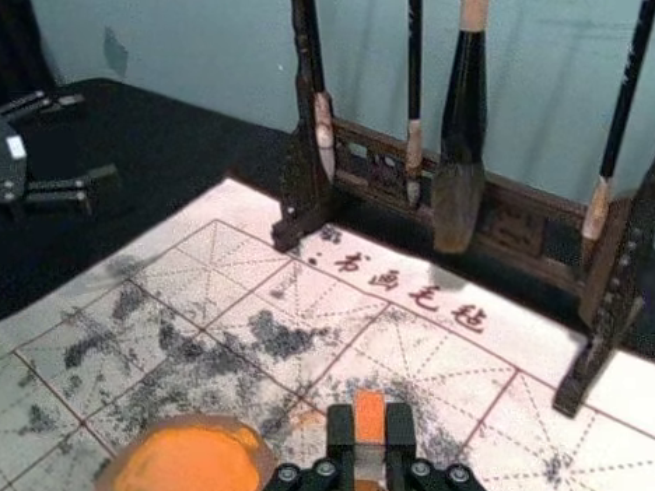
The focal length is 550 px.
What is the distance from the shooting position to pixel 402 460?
5.64 inches

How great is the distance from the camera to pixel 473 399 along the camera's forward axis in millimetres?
331

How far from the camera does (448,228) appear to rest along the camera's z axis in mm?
338

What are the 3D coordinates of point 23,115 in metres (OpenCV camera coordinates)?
(-0.217, -0.093, 0.395)

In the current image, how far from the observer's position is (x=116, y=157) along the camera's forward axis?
63.1 centimetres

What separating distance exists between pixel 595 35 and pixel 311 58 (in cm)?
19.4

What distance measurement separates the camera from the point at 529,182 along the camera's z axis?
46.0 centimetres

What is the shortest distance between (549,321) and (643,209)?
0.411 ft

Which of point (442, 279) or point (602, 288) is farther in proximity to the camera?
point (442, 279)

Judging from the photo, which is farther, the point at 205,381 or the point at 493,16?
the point at 493,16

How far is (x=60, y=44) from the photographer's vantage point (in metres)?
0.88

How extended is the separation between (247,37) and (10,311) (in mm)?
356

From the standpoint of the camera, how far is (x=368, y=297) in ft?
1.35

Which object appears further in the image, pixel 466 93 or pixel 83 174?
pixel 83 174

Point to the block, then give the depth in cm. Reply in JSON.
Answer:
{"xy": [367, 430], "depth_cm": 14.9}

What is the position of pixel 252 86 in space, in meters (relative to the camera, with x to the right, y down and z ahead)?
(-0.085, -0.182, 0.629)

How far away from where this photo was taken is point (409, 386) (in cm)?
34.5

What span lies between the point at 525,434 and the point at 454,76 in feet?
0.67
